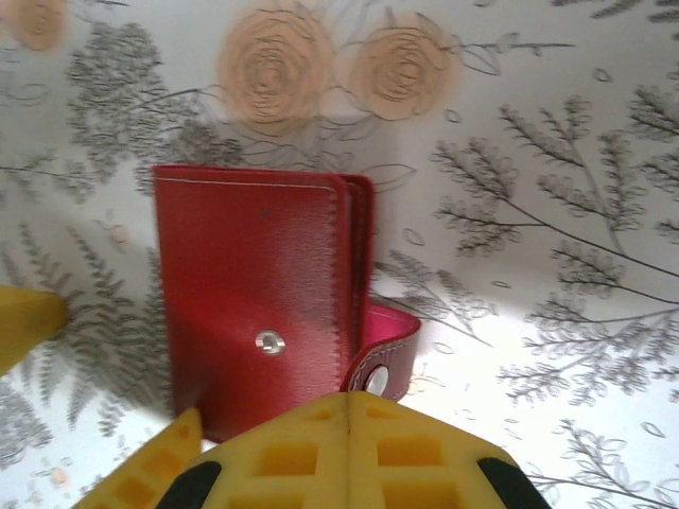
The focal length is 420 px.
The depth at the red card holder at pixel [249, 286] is 126 mm.
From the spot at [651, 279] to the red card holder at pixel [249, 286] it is 112 mm.
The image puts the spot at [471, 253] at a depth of 123 mm.
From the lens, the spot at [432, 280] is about 129 mm away.
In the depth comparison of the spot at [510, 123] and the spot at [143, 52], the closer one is the spot at [510, 123].
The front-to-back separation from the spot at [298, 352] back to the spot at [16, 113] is 49 mm.
